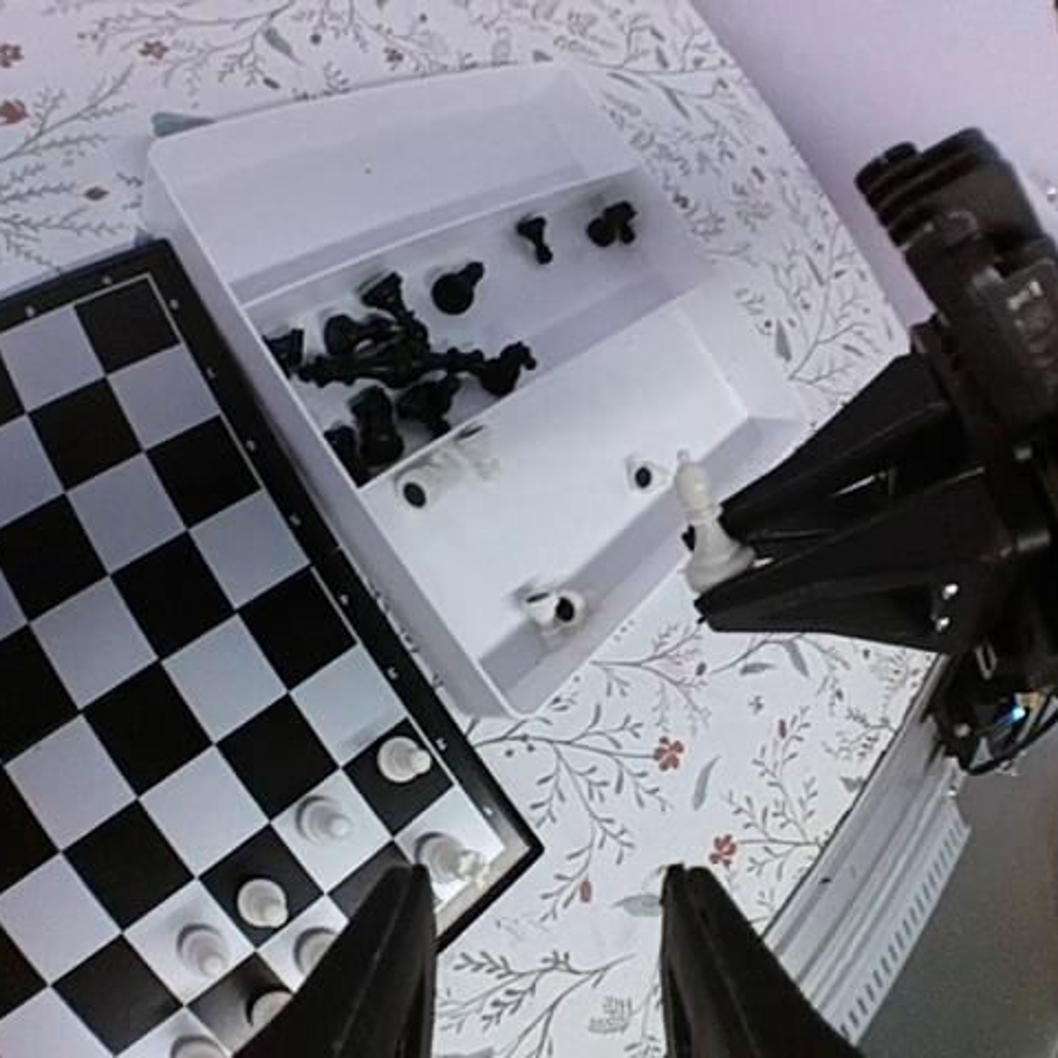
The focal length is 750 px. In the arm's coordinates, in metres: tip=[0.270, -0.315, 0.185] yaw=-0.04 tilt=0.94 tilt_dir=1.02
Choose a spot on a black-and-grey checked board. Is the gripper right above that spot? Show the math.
Black-and-grey checked board: pixel (120, 649)
Where the gripper would land: (274, 813)
Gap right in the image ≈ -0.055 m
Gap up in the image ≈ 0.048 m
Image right, in the arm's axes = (cos(yaw), sin(yaw)) = (cos(-0.04), sin(-0.04)) = (0.999, -0.040)
Image up, in the arm's axes = (-sin(yaw), cos(yaw)) = (0.040, 0.999)
Move = gap right × image right + gap up × image up = -0.055 × (0.999, -0.040) + 0.048 × (0.040, 0.999) = (-0.053, 0.050) m
Target = tip + move = (0.270, -0.315) + (-0.053, 0.050) = (0.217, -0.265) m
Length of the move = √((-0.053)² + 0.050²) = 0.073 m
Lined up (within 0.02 m)? 0.073 ≥ 0.02, so no
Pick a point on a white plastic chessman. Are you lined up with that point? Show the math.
White plastic chessman: pixel (717, 556)
Where the gripper would land: (274, 813)
Gap right in the image ≈ 0.084 m
Gap up in the image ≈ 0.073 m
Image right, in the arm's axes = (cos(yaw), sin(yaw)) = (cos(-0.04), sin(-0.04)) = (0.999, -0.040)
Image up, in the arm's axes = (-sin(yaw), cos(yaw)) = (0.040, 0.999)
Move = gap right × image right + gap up × image up = 0.084 × (0.999, -0.040) + 0.073 × (0.040, 0.999) = (0.087, 0.070) m
Target = tip + move = (0.270, -0.315) + (0.087, 0.070) = (0.357, -0.245) m
Length of the move = √(0.087² + 0.070²) = 0.112 m
Lined up (within 0.02 m)? 0.112 ≥ 0.02, so no
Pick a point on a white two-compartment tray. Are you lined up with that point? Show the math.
White two-compartment tray: pixel (285, 208)
Where the gripper would land: (274, 813)
Gap right in the image ≈ -0.024 m
Gap up in the image ≈ 0.247 m
Image right, in the arm's axes = (cos(yaw), sin(yaw)) = (cos(-0.04), sin(-0.04)) = (0.999, -0.040)
Image up, in the arm's axes = (-sin(yaw), cos(yaw)) = (0.040, 0.999)
Move = gap right × image right + gap up × image up = -0.024 × (0.999, -0.040) + 0.247 × (0.040, 0.999) = (-0.014, 0.248) m
Target = tip + move = (0.270, -0.315) + (-0.014, 0.248) = (0.256, -0.067) m
Length of the move = √((-0.014)² + 0.248²) = 0.248 m
Lined up (within 0.02 m)? 0.248 ≥ 0.02, so no
